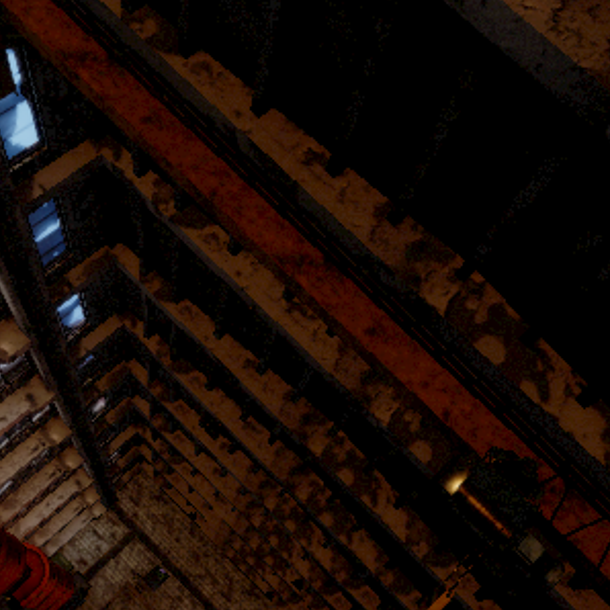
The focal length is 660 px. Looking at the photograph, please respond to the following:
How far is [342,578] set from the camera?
25690mm

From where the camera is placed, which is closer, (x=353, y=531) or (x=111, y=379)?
(x=353, y=531)

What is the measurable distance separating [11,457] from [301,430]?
1369 cm

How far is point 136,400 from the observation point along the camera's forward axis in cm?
3214

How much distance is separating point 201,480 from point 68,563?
1245 centimetres

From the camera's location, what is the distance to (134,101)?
10.4 meters

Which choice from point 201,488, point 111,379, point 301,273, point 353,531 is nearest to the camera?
point 301,273

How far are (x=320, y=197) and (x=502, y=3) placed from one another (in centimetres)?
465

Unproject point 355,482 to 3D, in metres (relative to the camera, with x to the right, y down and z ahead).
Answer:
(1.43, 5.22, 18.56)

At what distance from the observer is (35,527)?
32447 millimetres

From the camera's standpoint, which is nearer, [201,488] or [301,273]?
[301,273]

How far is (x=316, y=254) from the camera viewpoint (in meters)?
9.76

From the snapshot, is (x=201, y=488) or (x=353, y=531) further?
(x=201, y=488)

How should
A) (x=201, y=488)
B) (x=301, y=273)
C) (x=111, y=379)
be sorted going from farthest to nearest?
(x=201, y=488), (x=111, y=379), (x=301, y=273)

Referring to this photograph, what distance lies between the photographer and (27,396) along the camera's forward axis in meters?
22.3

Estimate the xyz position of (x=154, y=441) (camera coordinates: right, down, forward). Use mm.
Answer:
(-8556, 7778, 35746)

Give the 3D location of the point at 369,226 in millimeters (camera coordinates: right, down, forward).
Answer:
(1037, -1206, 11515)

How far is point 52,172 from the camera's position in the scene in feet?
52.4

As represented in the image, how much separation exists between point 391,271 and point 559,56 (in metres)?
4.48

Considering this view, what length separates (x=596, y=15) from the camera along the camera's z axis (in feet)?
25.0

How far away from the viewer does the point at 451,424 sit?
351 inches

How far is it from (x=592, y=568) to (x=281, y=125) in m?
8.58

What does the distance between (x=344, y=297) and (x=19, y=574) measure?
61.4 ft
